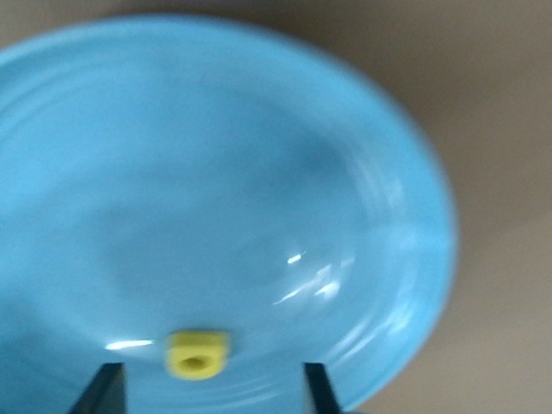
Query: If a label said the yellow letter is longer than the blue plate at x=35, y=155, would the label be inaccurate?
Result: yes
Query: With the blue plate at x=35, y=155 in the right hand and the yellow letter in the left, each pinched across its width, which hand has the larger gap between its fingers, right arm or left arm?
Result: right arm
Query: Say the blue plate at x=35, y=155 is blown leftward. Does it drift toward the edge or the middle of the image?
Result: the edge
